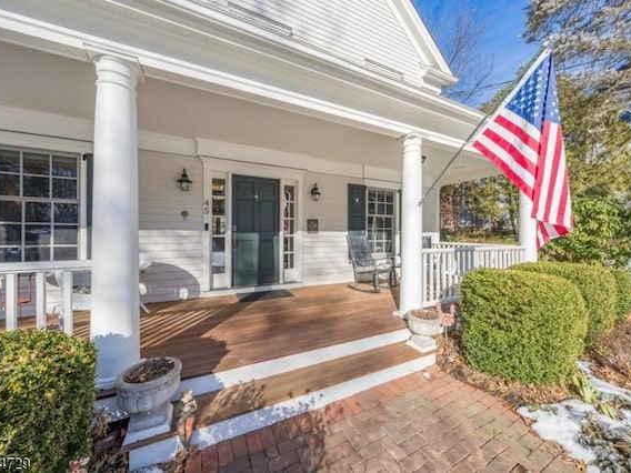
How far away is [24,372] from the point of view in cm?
123

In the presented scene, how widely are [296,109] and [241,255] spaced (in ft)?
9.33

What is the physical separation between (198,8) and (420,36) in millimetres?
4674

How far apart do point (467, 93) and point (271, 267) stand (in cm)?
1272

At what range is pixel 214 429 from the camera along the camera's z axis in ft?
6.47

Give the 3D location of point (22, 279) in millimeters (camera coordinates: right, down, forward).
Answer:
(-3744, 548, 3906)

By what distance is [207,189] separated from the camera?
4816 millimetres

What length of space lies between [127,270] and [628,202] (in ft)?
35.4

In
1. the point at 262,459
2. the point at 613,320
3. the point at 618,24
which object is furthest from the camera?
the point at 618,24

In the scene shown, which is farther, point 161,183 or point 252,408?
point 161,183

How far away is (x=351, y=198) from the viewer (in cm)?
610

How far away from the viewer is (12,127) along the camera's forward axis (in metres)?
3.67

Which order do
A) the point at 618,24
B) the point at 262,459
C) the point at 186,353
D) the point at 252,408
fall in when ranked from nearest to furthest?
the point at 262,459 < the point at 252,408 < the point at 186,353 < the point at 618,24

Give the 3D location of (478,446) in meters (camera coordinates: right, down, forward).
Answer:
(1.08, 1.39, 1.91)

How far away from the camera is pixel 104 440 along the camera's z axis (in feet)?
6.09

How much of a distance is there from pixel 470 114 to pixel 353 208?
9.01ft

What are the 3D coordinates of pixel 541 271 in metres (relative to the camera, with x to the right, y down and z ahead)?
(2.72, 0.42, 3.43)

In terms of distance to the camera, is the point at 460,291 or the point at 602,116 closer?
the point at 460,291

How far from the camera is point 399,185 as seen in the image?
6827mm

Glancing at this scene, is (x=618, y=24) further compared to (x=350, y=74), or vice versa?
(x=618, y=24)

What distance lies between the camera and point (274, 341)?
3.07 m

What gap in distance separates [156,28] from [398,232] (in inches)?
225

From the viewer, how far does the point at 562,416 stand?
2177 mm
